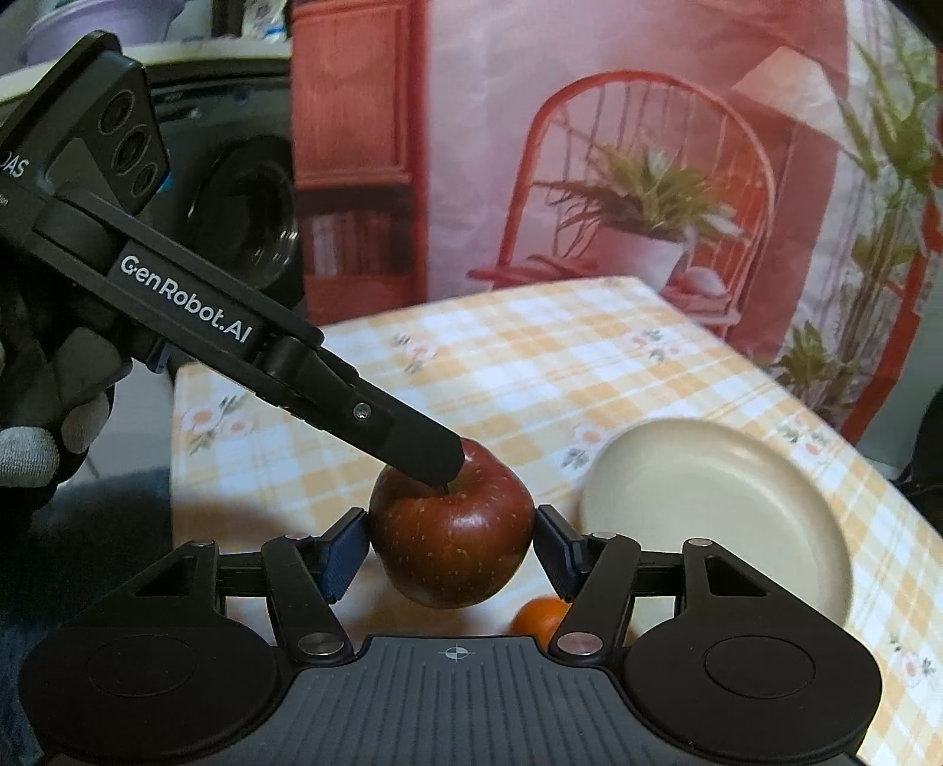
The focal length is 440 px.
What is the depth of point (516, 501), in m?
0.134
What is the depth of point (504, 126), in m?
0.502
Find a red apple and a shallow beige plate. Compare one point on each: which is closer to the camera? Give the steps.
Red apple: pixel (449, 546), depth ≈ 12.1 cm
Shallow beige plate: pixel (669, 482), depth ≈ 26.2 cm
Compare the depths: 12.1 < 26.2
Closer: red apple
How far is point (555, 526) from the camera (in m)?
0.120
